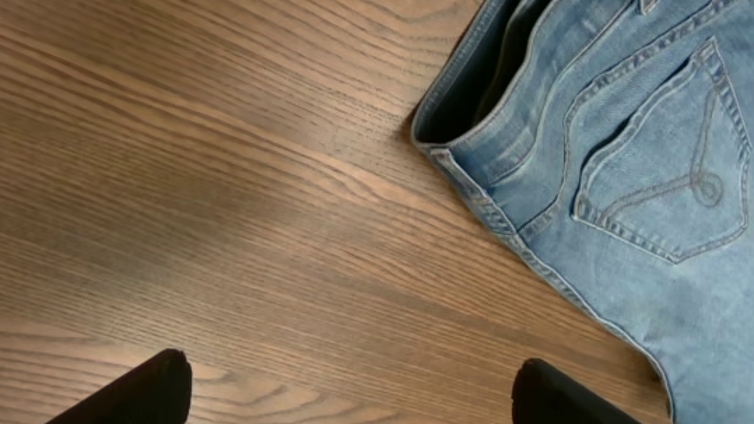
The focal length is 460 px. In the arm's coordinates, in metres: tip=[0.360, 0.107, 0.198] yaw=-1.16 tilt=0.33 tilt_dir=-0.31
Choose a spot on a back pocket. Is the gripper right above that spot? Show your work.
Back pocket: at (659, 196)
Going straight down, the gripper lands at: (282, 200)
Error right in the image ≈ 0.294 m
Error up in the image ≈ -0.005 m
Image right, in the arm's axes = (cos(yaw), sin(yaw)) = (cos(-1.16), sin(-1.16)) = (0.399, -0.917)
Image up, in the arm's axes = (-sin(yaw), cos(yaw)) = (0.917, 0.399)
Move = error right * image right + error up * image up = 0.294 * (0.399, -0.917) + (-0.005) * (0.917, 0.399) = (0.113, -0.272) m
Goal = tip + move = (0.360, 0.107) + (0.113, -0.272) = (0.473, -0.165) m
Length of the move = sqrt(0.113^2 + (-0.272)^2) = 0.295 m
Lined up (within 0.02 m)? 0.295 >= 0.02, so no
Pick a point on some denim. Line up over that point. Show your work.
Denim: at (607, 121)
Going straight down, the gripper lands at: (282, 200)
Error right in the image ≈ 0.236 m
Error up in the image ≈ 0.053 m
Image right, in the arm's axes = (cos(yaw), sin(yaw)) = (cos(-1.16), sin(-1.16)) = (0.399, -0.917)
Image up, in the arm's axes = (-sin(yaw), cos(yaw)) = (0.917, 0.399)
Move = error right * image right + error up * image up = 0.236 * (0.399, -0.917) + 0.053 * (0.917, 0.399) = (0.143, -0.195) m
Goal = tip + move = (0.360, 0.107) + (0.143, -0.195) = (0.503, -0.088) m
Length of the move = sqrt(0.143^2 + (-0.195)^2) = 0.242 m
Lined up before moving (within 0.02 m)? 0.242 >= 0.02, so no
